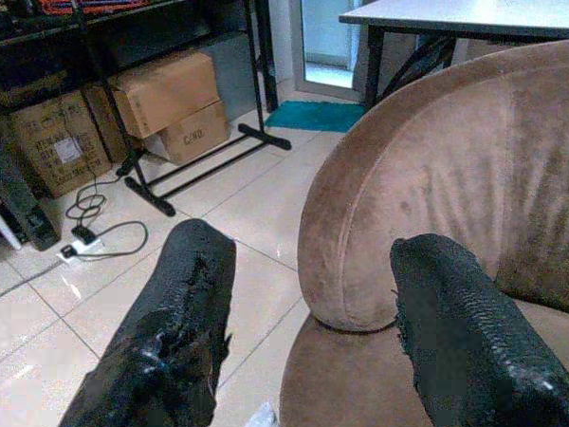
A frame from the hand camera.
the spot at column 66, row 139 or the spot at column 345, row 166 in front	The spot at column 345, row 166.
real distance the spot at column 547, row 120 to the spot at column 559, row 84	4.9 cm.
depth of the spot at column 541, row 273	56.0 cm.
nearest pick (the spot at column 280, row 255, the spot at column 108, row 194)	The spot at column 280, row 255.
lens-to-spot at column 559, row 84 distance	50.6 cm.
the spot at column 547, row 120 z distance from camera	50.7 cm.
